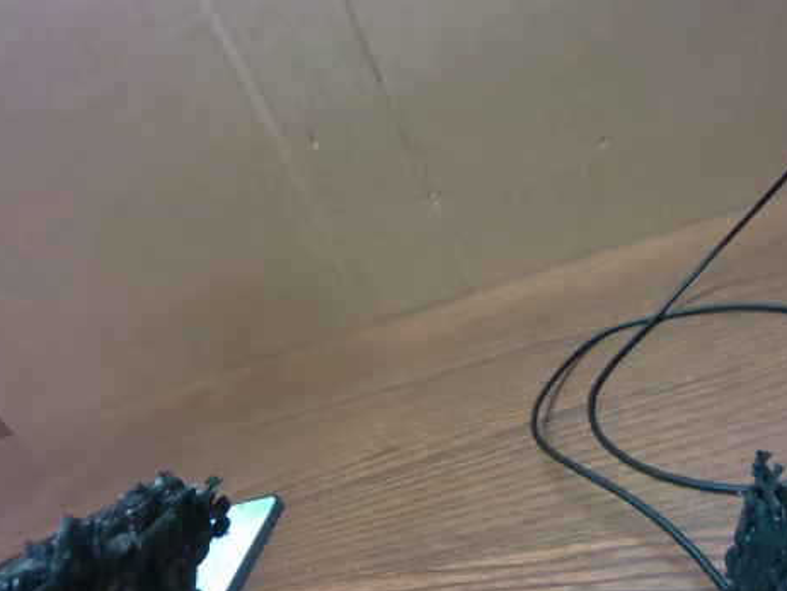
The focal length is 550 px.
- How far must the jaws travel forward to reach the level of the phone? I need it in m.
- Approx. 0.203 m.
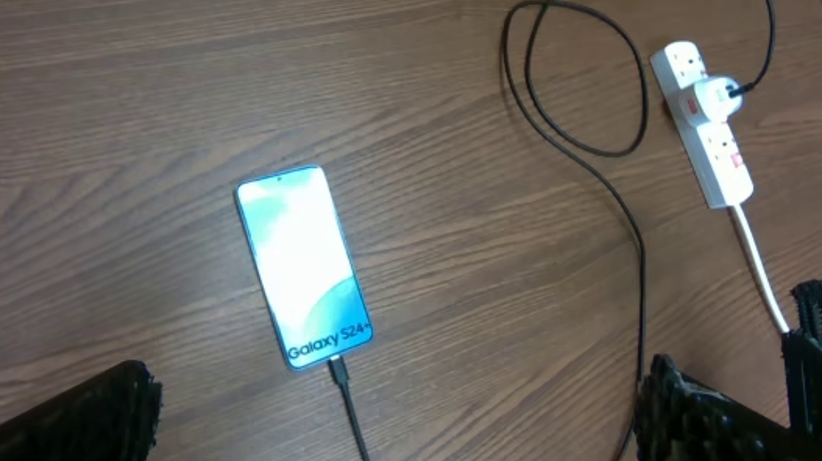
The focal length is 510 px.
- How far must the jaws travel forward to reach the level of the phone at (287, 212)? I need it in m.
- Approx. 0.306 m.
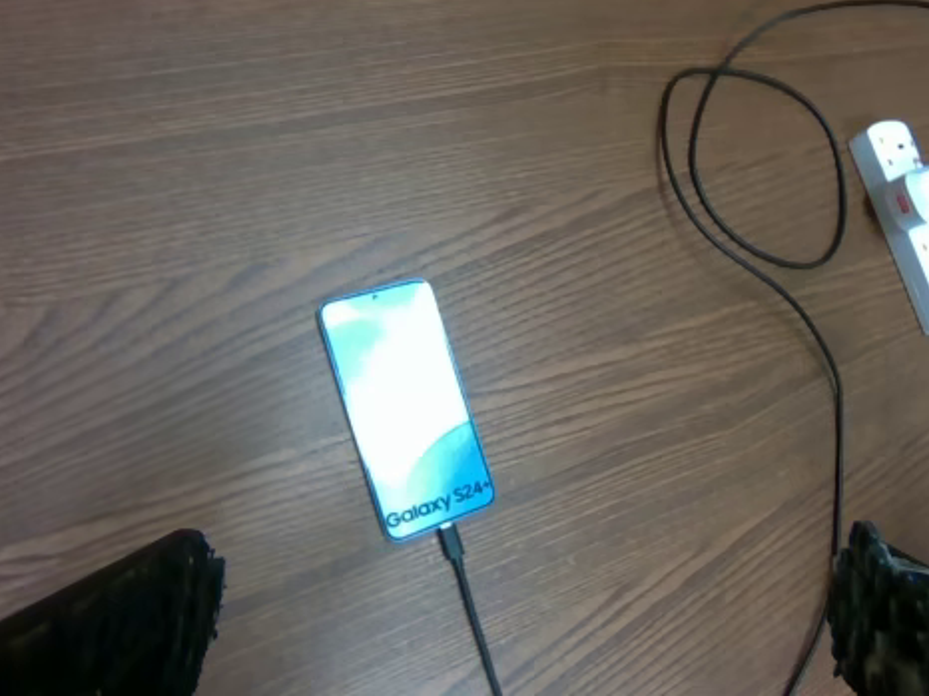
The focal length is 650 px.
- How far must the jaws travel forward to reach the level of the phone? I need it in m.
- Approx. 0.298 m.
